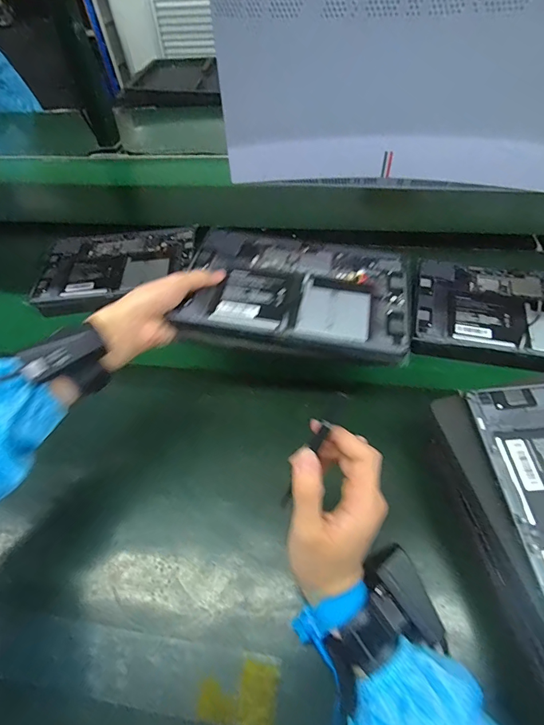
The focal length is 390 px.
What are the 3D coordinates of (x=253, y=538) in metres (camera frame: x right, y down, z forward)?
(-0.019, 0.175, 0.389)

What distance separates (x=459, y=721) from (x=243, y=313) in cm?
36.4

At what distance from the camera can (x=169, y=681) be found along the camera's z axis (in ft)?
1.074

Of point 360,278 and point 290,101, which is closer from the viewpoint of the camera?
point 360,278

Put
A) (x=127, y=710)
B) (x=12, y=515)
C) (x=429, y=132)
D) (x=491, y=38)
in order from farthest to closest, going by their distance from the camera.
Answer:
(x=429, y=132)
(x=491, y=38)
(x=12, y=515)
(x=127, y=710)

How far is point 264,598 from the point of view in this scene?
35.8cm

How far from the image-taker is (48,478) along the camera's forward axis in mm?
438

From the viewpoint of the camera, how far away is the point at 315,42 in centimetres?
49.2

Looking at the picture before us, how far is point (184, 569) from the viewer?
0.380m

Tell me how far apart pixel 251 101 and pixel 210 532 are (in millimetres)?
579

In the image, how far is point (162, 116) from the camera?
131.7cm

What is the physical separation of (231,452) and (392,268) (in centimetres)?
29.4

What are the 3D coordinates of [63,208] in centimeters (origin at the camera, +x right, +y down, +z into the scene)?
(-79.7, -59.0, 148.8)

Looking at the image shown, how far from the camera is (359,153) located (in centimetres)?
57.7

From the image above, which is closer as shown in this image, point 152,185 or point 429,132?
point 429,132

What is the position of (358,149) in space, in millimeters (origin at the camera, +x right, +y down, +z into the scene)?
(128, -315, 575)

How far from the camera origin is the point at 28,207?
1426mm

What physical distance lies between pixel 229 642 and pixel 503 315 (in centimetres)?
50.1

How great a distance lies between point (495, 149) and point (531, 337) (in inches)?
10.94

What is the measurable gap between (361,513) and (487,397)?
185 millimetres

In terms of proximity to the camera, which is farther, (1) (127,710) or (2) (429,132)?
(2) (429,132)

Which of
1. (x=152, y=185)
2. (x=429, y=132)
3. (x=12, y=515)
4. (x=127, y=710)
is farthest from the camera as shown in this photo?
(x=152, y=185)

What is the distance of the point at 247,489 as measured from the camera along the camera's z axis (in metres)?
0.425
